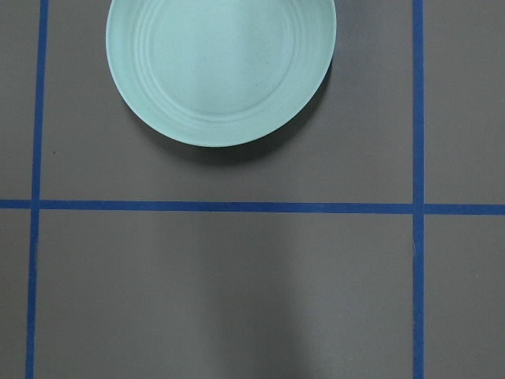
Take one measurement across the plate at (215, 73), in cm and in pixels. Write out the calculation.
Actual span ≈ 21.2 cm
Edges: (111, 73), (325, 73)
Apparent span = 325 - 111 = 214 px
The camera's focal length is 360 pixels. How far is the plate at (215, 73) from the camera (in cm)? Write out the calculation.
Depth = focal length × actual span / apparent span = 360 × 21.2 / 214 = 35.7 cm
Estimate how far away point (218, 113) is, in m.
0.376
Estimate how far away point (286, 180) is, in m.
0.375
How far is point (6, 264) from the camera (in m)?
0.407
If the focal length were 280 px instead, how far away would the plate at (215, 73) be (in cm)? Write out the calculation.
Depth = focal length × actual span / apparent span = 280 × 21.2 / 214 = 27.7 cm
